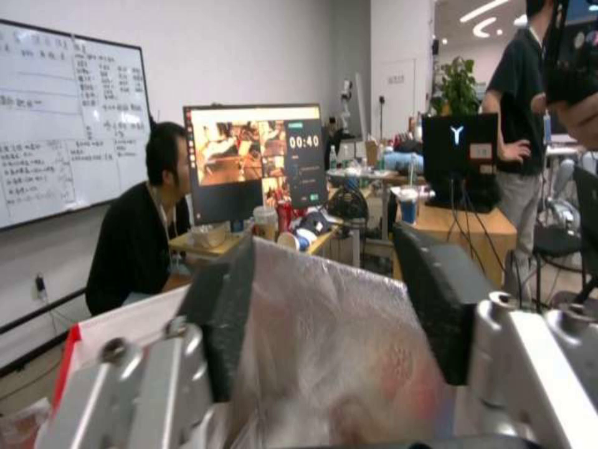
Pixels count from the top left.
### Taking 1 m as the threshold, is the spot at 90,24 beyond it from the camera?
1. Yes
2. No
1.

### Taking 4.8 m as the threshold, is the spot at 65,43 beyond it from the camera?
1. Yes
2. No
2.

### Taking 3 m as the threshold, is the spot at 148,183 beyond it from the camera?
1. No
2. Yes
1.

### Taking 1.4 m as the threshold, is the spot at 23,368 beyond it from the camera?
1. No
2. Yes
2.

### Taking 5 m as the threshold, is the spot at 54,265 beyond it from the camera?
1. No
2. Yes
1.

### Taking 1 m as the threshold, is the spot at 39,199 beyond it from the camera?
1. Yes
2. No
1.

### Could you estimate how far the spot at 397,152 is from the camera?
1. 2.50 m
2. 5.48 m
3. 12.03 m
1.

